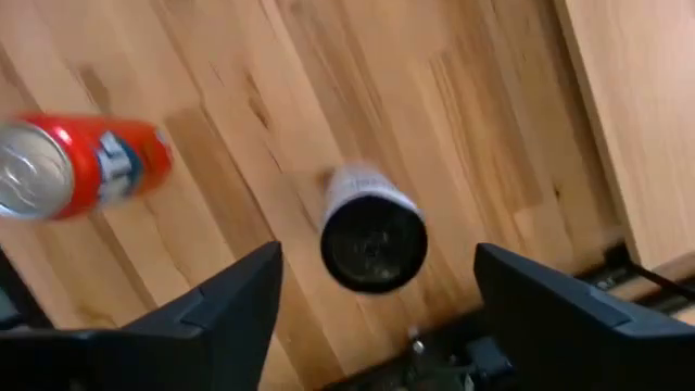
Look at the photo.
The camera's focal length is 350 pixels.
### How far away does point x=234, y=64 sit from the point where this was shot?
30.6 centimetres.

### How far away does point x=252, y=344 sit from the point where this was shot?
7.9 centimetres.

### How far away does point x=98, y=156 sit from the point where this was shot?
21.0 centimetres.

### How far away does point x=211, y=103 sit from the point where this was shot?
31.0 centimetres.

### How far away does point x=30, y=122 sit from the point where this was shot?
19.1 centimetres.

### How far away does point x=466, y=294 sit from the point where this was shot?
36.0 centimetres.

